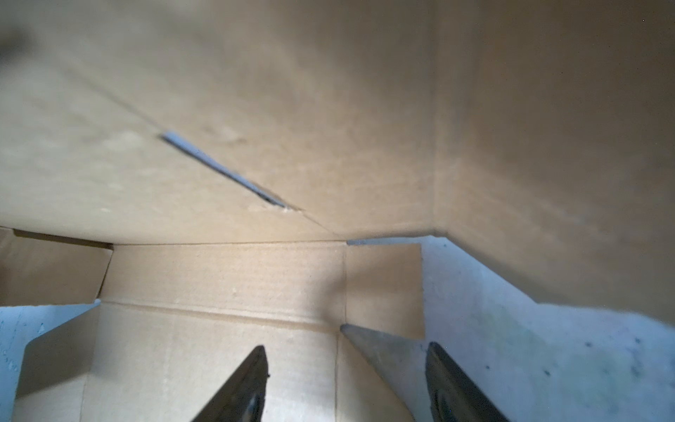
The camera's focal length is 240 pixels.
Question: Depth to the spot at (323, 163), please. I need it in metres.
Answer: The camera is 0.050m from the spot at (323, 163).

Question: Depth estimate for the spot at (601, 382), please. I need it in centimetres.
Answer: It's roughly 8.6cm from the lens.

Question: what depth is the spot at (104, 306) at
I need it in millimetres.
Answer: The spot at (104, 306) sits about 176mm away.

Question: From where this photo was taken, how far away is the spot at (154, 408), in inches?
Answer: Maybe 5.8in.

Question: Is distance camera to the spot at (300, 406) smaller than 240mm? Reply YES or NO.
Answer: YES.

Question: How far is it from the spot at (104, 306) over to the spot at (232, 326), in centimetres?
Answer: The distance is about 11.9cm.

